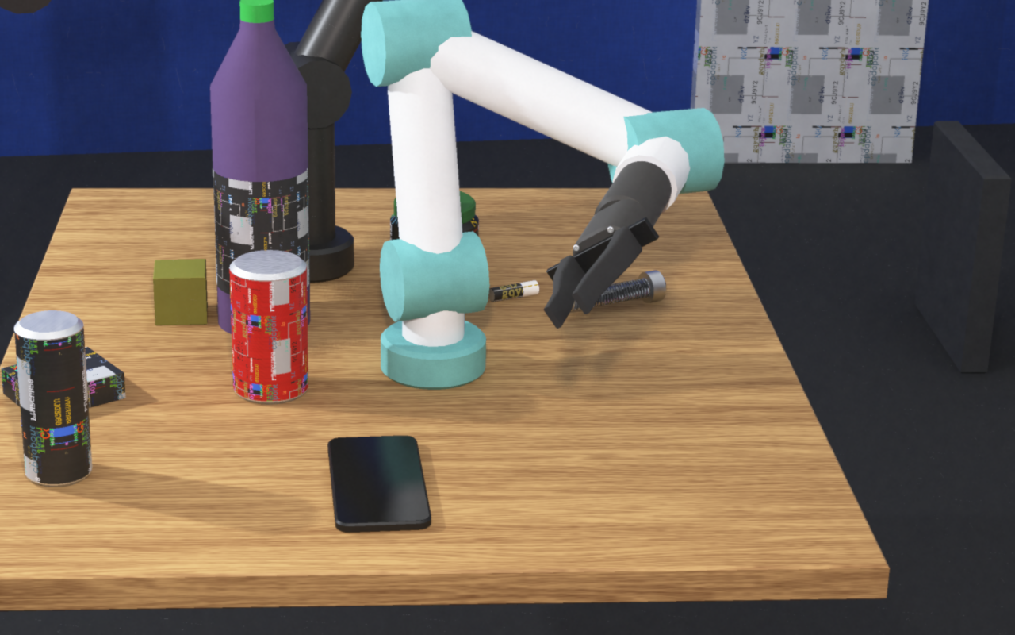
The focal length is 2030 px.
Out of the phone located at 377,484 and the spot at pixel 948,1, the one further from the camera is the spot at pixel 948,1.
The camera is separated from the block located at 180,292 by 6.3 ft.
The distance between the lens and the bottle located at 258,151 is 6.0 ft.
